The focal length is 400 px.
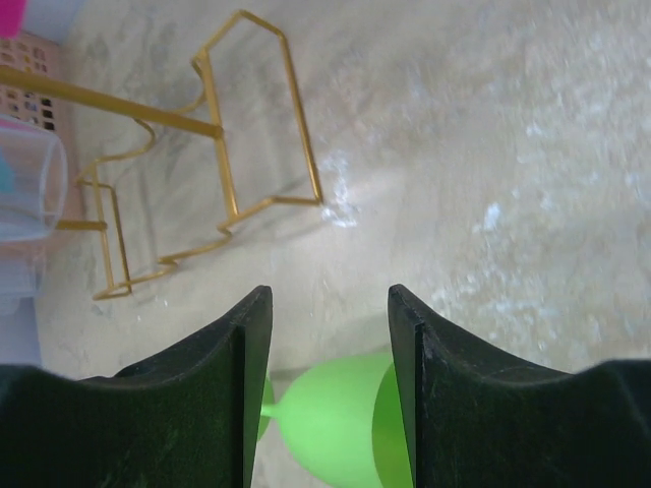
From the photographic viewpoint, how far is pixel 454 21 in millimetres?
242

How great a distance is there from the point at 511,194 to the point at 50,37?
0.76 meters

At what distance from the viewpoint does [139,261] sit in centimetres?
49.8

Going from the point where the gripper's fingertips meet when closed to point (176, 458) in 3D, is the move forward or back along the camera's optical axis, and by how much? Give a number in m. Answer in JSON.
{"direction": "back", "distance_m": 0.086}

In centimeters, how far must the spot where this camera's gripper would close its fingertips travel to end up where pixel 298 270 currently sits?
18.1

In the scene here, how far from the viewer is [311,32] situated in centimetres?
31.3

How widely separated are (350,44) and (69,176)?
1.720 ft

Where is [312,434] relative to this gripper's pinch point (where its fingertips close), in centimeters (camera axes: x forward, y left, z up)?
(7.0, 1.0, -8.7)

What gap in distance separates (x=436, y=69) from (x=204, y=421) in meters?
0.25

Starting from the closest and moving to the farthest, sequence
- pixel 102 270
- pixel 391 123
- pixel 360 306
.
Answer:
pixel 391 123 → pixel 360 306 → pixel 102 270

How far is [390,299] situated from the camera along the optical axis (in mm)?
139

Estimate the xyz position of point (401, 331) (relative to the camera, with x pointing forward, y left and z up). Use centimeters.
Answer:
(11.8, -2.0, -2.4)

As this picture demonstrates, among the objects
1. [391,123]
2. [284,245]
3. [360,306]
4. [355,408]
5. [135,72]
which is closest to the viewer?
[355,408]

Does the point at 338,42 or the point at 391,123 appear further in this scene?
the point at 338,42

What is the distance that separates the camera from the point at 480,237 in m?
0.24

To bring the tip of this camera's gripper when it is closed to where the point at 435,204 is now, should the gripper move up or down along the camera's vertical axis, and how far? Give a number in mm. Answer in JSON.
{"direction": "up", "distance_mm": 44}

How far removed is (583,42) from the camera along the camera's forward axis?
201 mm

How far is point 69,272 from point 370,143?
594mm

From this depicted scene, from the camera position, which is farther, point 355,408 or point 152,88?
point 152,88

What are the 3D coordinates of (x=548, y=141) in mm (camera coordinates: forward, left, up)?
(213, -116, 58)

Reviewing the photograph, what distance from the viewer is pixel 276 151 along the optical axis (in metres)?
0.34

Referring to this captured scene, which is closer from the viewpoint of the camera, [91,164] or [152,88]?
[152,88]

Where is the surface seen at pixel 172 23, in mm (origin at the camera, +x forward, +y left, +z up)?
(435, 176, 248)

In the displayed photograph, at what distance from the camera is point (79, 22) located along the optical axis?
588 millimetres

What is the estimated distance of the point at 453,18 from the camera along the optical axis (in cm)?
24.2

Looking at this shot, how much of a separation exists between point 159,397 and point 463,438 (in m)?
0.05

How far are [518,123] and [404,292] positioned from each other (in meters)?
0.15
